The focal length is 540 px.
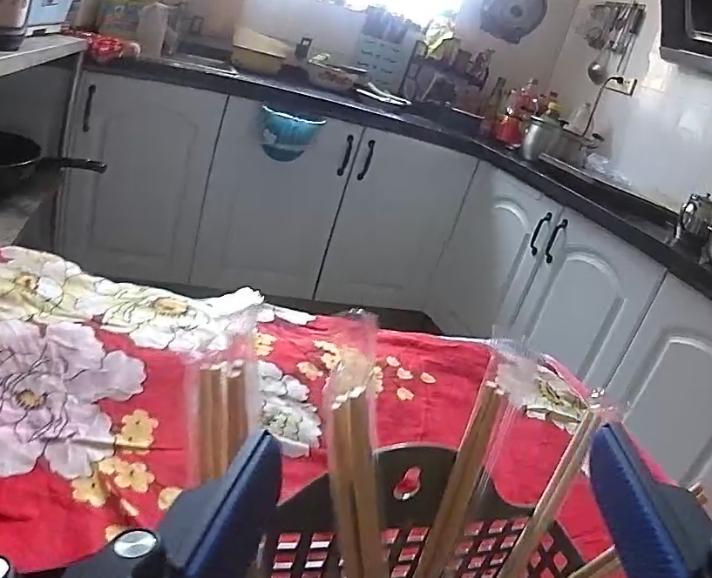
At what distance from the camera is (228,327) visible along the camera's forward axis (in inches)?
19.84

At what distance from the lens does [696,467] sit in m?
0.874

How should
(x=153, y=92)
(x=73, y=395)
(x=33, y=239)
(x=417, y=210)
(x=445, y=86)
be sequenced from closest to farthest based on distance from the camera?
1. (x=73, y=395)
2. (x=33, y=239)
3. (x=153, y=92)
4. (x=417, y=210)
5. (x=445, y=86)

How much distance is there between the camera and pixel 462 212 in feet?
5.805

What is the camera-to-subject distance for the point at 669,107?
160.1cm

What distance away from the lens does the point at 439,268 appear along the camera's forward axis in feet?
6.098

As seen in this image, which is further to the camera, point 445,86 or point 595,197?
point 445,86

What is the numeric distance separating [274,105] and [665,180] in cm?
129.7

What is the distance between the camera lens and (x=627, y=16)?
70.49 inches

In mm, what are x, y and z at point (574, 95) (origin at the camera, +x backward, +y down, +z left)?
(-2029, -832, -899)

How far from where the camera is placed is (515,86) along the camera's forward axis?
2.130 metres

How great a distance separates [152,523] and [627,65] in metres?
2.170

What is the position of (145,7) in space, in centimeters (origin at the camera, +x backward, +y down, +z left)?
(-143.9, -88.2, 68.8)

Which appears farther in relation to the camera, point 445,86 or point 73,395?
point 445,86

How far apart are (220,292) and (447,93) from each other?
3.810 feet

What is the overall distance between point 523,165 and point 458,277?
1.482 ft

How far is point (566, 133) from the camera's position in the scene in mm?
1608

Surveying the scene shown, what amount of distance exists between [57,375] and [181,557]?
0.369 meters

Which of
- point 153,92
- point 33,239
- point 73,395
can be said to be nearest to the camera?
point 73,395

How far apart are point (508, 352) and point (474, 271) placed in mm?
1063

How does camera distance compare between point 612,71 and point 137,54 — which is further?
point 612,71

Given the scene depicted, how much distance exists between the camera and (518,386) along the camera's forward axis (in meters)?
0.580

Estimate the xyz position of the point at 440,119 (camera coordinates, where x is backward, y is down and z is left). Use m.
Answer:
(-1.916, -0.633, -0.303)
